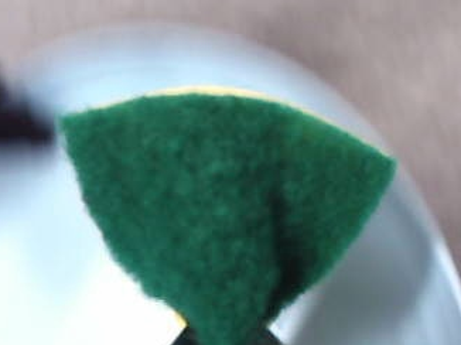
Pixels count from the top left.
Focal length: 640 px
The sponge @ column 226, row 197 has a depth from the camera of 110mm.
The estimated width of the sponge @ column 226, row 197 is 48mm.
